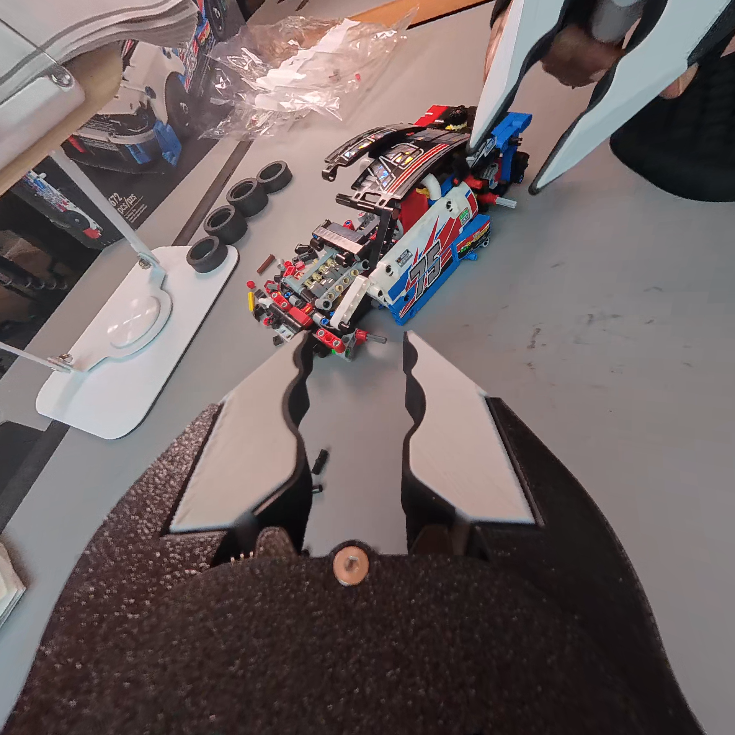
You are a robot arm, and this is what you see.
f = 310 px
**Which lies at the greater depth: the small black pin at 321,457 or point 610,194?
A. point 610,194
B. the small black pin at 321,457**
A

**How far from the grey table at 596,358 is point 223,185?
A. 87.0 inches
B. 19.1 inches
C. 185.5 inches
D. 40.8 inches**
B

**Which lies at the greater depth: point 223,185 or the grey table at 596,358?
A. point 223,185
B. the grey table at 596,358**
A

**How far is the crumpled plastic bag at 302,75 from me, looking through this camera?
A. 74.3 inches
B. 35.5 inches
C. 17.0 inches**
C

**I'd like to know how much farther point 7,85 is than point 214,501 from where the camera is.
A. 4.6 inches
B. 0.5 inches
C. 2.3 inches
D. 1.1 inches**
A

